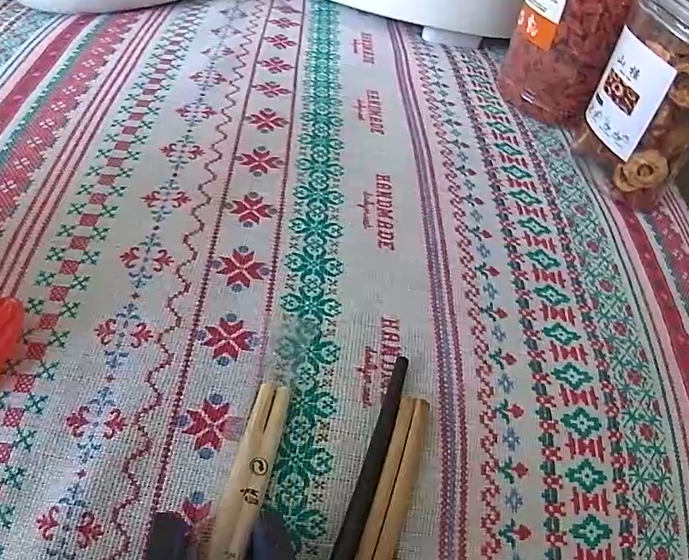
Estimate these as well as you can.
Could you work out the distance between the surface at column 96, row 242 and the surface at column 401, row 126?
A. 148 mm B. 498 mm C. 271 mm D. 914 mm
A
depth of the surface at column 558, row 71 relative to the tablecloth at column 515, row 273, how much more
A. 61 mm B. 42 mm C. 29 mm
A
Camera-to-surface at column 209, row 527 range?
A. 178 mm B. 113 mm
B
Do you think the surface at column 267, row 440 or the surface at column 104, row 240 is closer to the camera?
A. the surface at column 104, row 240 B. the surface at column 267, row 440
B
